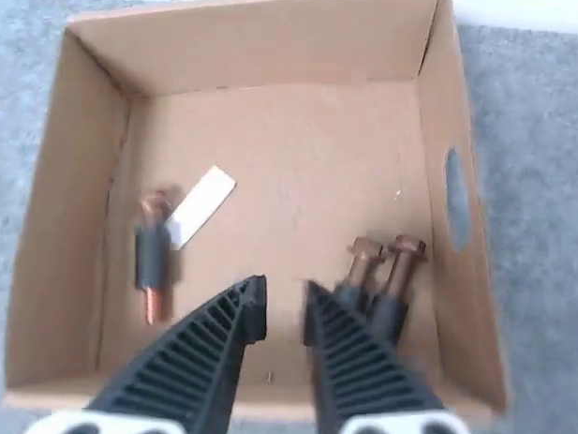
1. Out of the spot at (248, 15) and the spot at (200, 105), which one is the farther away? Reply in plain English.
Between the spot at (248, 15) and the spot at (200, 105), the one lying at greater depth is the spot at (200, 105).
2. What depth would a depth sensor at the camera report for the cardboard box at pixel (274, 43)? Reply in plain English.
The cardboard box at pixel (274, 43) is at a depth of 23.4 cm.
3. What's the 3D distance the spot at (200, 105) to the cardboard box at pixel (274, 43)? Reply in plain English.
The spot at (200, 105) and the cardboard box at pixel (274, 43) are 5.9 cm apart.
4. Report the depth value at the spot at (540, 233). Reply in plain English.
In camera coordinates, the spot at (540, 233) has a depth of 21.6 cm.
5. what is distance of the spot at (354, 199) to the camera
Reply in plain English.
From where the picture was taken, the spot at (354, 199) is about 23.2 cm away.
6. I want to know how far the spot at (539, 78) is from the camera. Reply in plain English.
In camera coordinates, the spot at (539, 78) has a depth of 24.1 cm.
